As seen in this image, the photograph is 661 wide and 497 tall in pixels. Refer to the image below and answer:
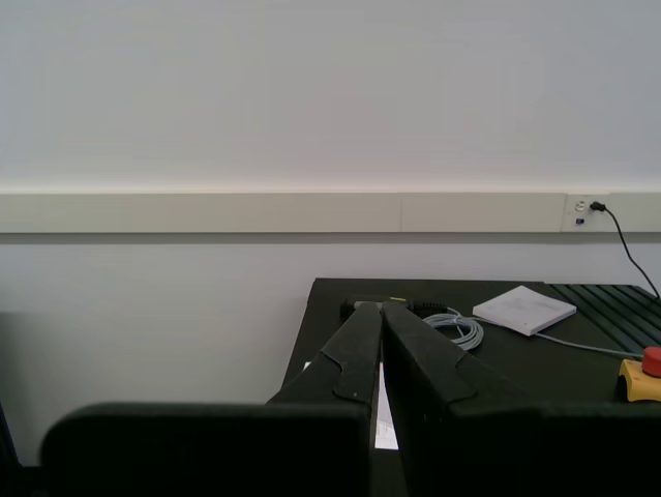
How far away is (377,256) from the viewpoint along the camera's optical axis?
3.885 ft

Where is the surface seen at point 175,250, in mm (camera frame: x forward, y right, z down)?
(1153, -439, 5)

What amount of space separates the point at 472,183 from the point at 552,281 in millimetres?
423

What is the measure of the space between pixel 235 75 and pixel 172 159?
0.916ft

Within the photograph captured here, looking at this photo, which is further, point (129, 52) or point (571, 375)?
point (129, 52)

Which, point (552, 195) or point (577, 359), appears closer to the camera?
point (577, 359)

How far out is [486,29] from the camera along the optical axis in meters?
0.997

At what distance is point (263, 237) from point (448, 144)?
0.573 m

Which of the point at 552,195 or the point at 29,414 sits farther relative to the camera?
the point at 29,414

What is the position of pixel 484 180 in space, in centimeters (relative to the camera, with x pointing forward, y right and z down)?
(112.7, 43.5, -19.1)

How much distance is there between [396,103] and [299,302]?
62.4cm

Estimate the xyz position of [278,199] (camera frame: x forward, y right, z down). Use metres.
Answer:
(1.098, -0.139, -0.132)

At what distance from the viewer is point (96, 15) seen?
98.7 centimetres

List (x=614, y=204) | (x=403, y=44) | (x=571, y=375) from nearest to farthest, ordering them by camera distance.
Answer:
(x=571, y=375), (x=403, y=44), (x=614, y=204)

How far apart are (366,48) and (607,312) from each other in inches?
36.02

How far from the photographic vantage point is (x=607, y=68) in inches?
40.70

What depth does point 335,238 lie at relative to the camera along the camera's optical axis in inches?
45.80

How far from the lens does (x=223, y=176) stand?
1.103 m

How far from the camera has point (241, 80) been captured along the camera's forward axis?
3.378 feet

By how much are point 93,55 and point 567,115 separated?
4.074ft

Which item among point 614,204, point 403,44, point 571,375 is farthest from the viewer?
point 614,204

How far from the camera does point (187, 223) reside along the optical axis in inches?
43.60

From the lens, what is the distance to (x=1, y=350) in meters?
1.246
